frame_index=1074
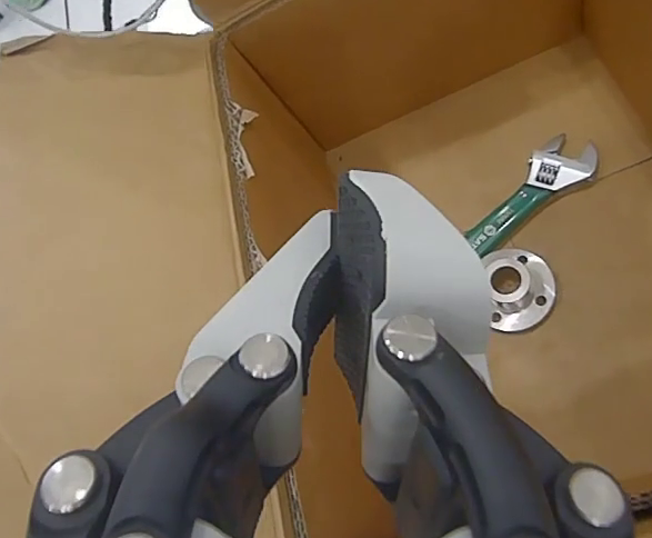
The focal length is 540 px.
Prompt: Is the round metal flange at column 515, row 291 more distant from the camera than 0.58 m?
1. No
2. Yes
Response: 1

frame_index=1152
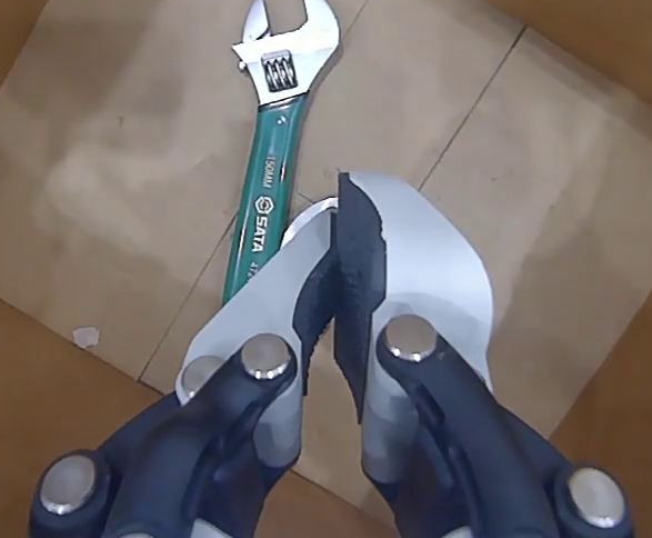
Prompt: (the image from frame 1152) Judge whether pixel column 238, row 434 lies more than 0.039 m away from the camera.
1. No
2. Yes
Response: 2

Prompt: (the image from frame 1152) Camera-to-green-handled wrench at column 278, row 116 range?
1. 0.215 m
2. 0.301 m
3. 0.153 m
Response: 1

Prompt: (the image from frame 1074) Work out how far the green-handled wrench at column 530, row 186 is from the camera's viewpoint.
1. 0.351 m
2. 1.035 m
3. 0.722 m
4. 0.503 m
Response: 1

